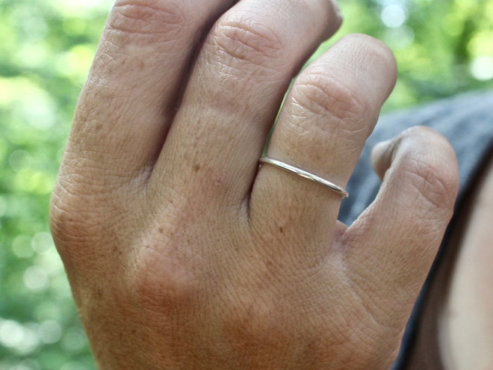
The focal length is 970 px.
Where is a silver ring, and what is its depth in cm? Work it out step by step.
Location: (305, 175)
Edges: (260, 157), (347, 193)
Apparent span = sqrt((347 - 260)^2 + (193 - 157)^2) = 94 px
True span: about 1.9 cm
Depth = focal length * true span / apparent span = 970 * 1.9 / 94 = 19.6 cm
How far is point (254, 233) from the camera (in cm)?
20.1
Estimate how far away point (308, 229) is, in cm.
20.0
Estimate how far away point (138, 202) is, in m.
0.204
